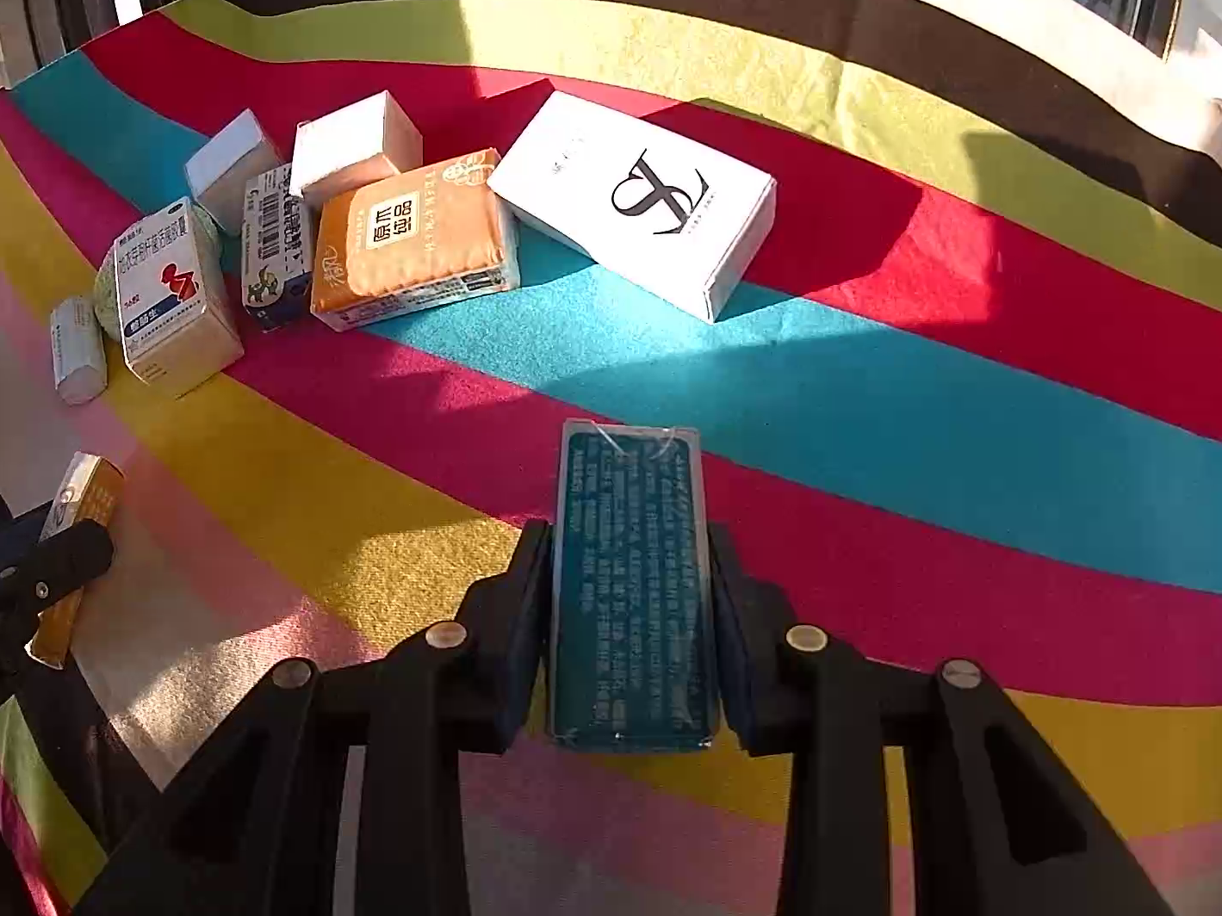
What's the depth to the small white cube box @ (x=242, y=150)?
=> 17.2 cm
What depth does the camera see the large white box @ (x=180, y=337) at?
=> 13.8 cm
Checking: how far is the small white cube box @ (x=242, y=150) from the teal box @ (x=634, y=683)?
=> 25.2 cm
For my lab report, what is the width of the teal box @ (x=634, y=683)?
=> 2.9 cm
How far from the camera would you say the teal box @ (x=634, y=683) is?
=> 8.2 cm
